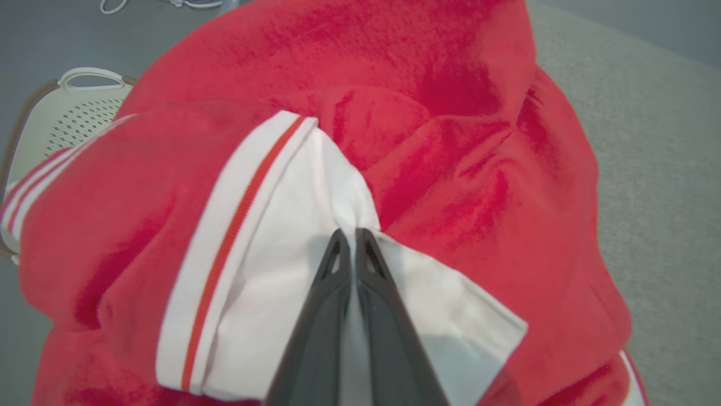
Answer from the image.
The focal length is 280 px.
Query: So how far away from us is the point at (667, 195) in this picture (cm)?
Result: Estimated at 15.4cm.
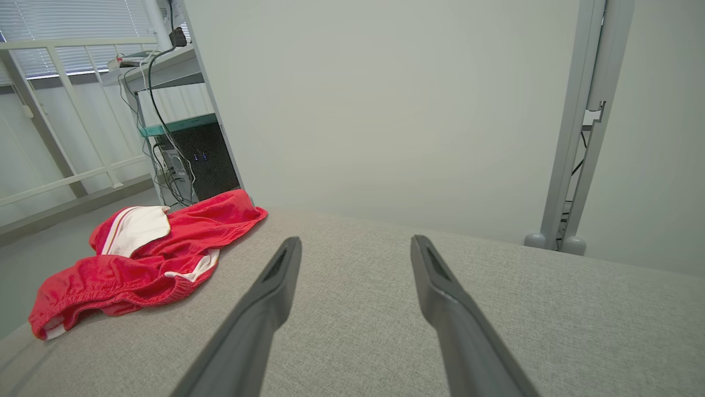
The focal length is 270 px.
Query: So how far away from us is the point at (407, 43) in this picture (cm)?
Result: Estimated at 54.0cm.
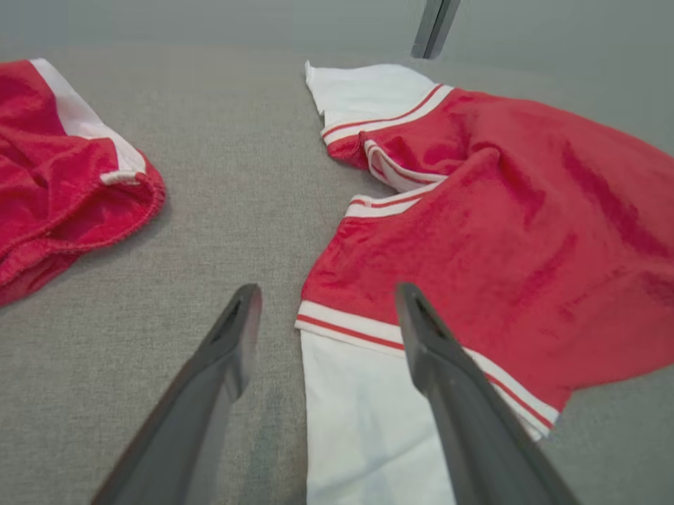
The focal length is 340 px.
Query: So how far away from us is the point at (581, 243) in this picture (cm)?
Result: Estimated at 24.0cm.
